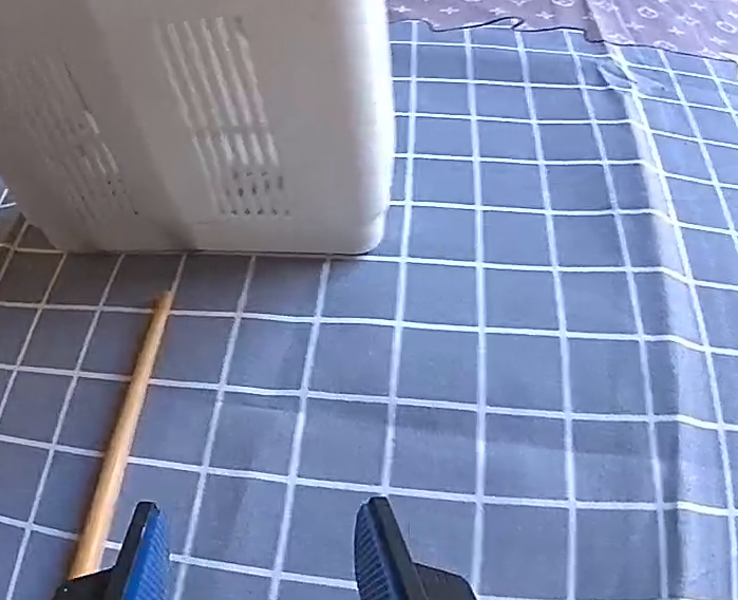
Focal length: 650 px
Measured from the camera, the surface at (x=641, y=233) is 8.8 inches away.
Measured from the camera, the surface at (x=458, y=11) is 13.0 inches away.
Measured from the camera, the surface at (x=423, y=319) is 8.2 inches away.
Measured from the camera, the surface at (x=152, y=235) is 8.8 inches away.
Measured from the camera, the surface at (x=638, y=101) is 10.7 inches away.
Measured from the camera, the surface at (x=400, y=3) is 13.3 inches away.
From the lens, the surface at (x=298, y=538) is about 6.5 inches away.
